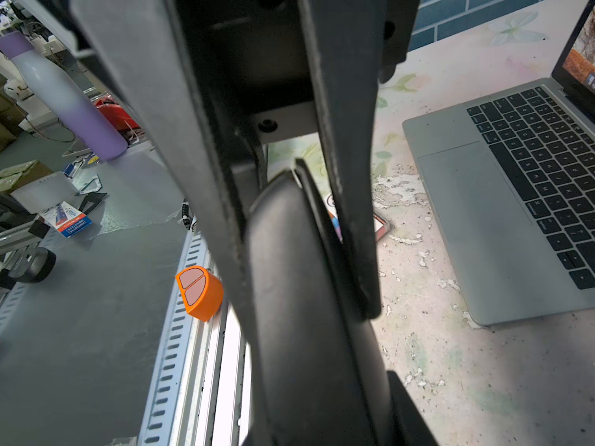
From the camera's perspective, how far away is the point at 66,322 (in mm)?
453

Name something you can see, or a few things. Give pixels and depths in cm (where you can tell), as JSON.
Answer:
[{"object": "thin curved black cover", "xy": [330, 235]}, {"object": "table", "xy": [523, 375], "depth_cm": 19.5}, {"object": "laptop", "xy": [482, 232], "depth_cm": 26.6}]

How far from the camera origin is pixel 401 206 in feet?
1.090

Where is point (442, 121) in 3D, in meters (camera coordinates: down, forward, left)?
(-0.142, 0.380, -0.220)

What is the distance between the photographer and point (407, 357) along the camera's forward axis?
238 millimetres

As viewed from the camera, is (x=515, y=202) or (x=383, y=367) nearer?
(x=383, y=367)

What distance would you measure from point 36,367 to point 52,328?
0.053 meters

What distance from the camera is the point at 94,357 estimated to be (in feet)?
1.284

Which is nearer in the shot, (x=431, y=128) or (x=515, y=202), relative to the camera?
(x=515, y=202)

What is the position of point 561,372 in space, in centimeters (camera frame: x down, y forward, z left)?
(11.3, 18.6, -21.5)

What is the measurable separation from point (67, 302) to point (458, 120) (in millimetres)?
672

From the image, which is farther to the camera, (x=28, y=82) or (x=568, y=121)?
(x=28, y=82)

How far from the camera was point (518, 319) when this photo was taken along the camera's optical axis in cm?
21.3

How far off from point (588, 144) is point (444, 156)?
0.509 ft

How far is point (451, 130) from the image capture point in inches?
14.29

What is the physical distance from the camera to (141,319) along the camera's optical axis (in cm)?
39.7

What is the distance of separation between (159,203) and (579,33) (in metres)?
0.678

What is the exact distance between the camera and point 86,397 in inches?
14.18
